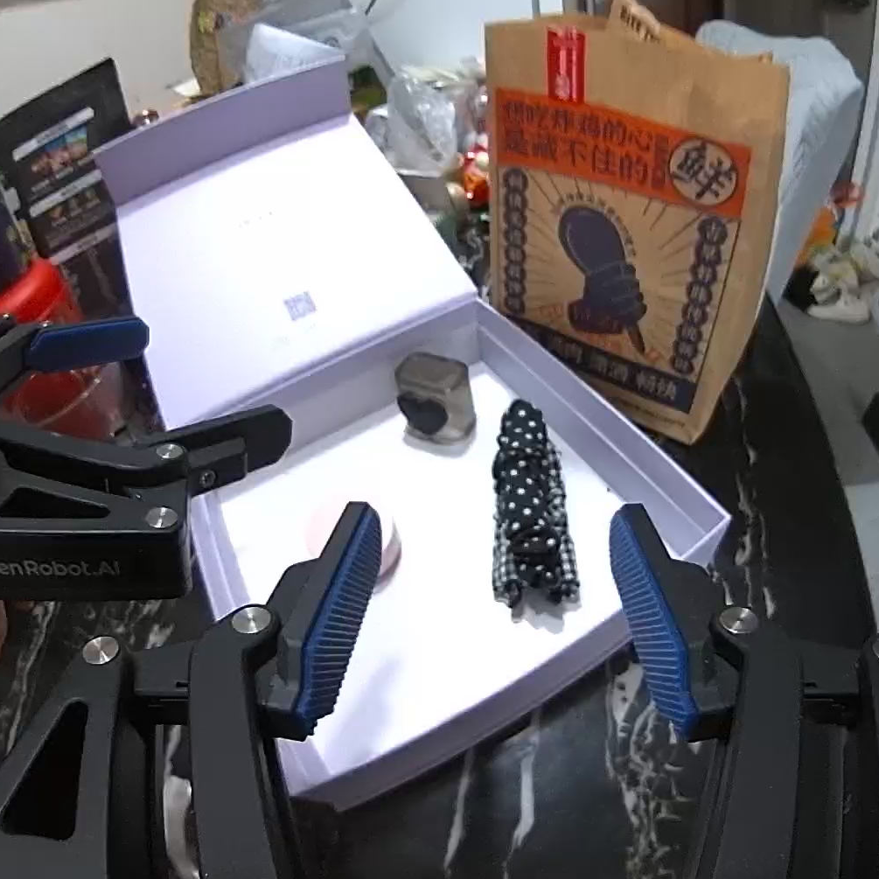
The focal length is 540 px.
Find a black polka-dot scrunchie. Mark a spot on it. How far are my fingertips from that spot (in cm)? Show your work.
Where the fingertips would meet: at (500, 520), depth ≈ 12.9 cm
Black polka-dot scrunchie: at (533, 519), depth ≈ 24.3 cm
Ahead = object depth − fingertip depth = 24.3 − 12.9 = 11.4 cm
Right of the fingertips ≈ 1.6 cm
Down from the fingertips ≈ 3.2 cm
Distance = √(ahead² + right² + down²) = √(11.4² + 1.6² + 3.2²) = 11.9 cm
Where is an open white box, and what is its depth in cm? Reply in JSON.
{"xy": [682, 501], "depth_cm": 24.8}
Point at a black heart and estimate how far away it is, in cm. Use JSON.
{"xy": [429, 409], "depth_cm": 32.4}
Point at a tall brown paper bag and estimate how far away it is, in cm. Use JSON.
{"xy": [630, 265], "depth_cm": 28.0}
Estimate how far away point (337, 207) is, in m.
0.373
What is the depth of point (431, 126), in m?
0.471
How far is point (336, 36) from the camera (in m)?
0.511
